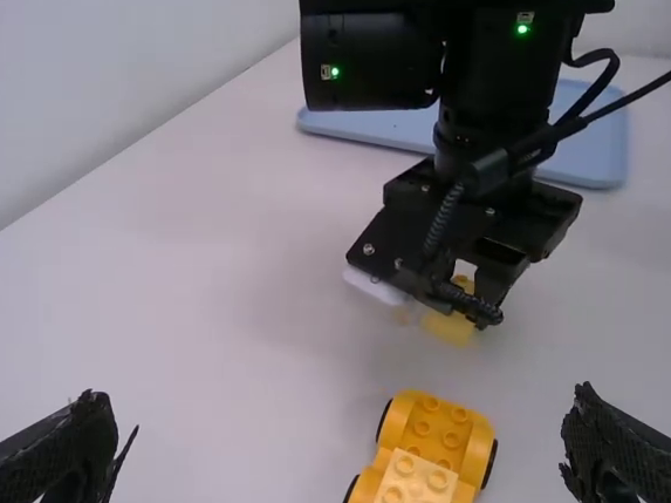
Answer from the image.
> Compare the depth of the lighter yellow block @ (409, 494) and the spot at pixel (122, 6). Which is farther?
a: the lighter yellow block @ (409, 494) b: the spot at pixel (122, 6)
b
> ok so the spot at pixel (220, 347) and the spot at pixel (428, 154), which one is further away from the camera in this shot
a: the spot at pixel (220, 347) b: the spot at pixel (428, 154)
b
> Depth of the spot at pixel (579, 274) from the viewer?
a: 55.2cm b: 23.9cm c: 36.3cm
c
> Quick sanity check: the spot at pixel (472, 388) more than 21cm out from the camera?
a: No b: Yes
b
